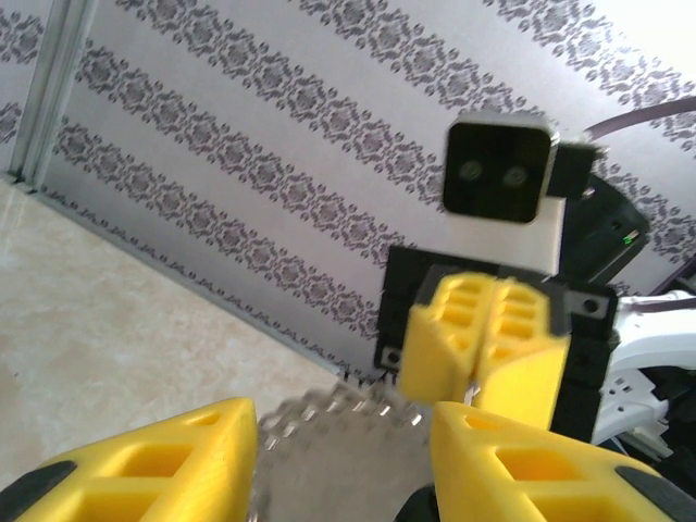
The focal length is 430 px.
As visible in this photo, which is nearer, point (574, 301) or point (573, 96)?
point (574, 301)

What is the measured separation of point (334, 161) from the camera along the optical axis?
67.5 centimetres

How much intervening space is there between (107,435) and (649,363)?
20.08 inches

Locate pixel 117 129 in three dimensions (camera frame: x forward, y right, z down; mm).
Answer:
(695, -365, -221)

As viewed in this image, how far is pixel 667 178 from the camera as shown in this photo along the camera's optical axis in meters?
0.63

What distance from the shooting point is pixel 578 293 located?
18.5cm

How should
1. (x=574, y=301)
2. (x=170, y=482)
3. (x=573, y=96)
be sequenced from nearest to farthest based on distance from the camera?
1. (x=170, y=482)
2. (x=574, y=301)
3. (x=573, y=96)

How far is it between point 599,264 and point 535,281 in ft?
0.34

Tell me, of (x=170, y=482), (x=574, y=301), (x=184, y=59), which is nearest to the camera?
(x=170, y=482)

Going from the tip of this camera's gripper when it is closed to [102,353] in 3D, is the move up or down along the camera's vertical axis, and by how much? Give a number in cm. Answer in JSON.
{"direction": "down", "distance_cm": 7.1}

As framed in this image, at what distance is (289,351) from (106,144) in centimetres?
46.1

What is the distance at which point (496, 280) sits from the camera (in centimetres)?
18.1

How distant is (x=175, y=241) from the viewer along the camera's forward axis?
761mm

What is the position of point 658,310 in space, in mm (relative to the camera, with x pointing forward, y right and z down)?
(358, 269, 39)

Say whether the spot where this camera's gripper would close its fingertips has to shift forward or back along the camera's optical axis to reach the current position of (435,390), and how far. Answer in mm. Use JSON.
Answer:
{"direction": "forward", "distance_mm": 37}

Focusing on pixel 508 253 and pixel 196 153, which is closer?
pixel 508 253

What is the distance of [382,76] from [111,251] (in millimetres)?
487

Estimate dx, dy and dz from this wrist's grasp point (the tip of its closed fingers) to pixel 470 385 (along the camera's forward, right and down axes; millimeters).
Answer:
(26, 36, 0)

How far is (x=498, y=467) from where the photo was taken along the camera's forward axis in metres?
0.06

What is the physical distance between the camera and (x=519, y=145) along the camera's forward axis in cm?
17.0

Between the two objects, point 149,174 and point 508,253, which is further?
point 149,174

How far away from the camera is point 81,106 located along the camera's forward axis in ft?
2.25

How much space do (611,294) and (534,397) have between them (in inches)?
3.31

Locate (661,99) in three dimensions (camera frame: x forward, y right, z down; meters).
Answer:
(0.593, 0.450, -0.231)

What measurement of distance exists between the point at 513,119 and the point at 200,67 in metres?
0.60

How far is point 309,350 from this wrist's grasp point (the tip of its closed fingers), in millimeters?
717

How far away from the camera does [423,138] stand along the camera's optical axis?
0.65 meters
